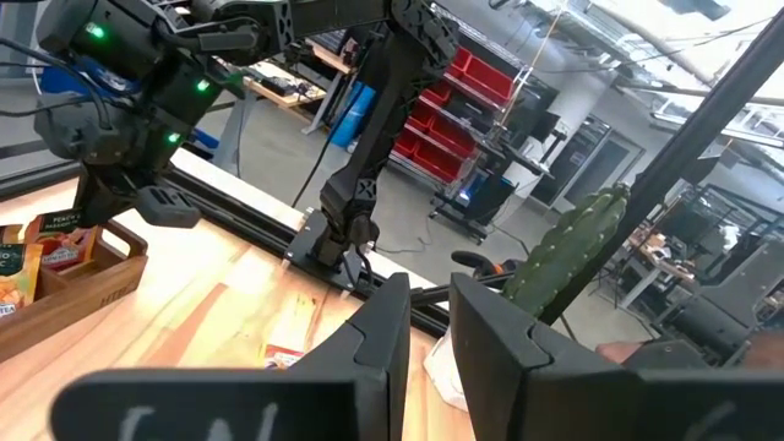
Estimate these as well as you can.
Measuring the packet at [66, 240]'s sideways offset from the gripper along the camera's right-to-left axis, is it negative or positive?
(A) negative (B) positive
(B)

If the right half of the photo were blacked out, could you still see the packet at [66, 240]?
(A) no (B) yes
(B)

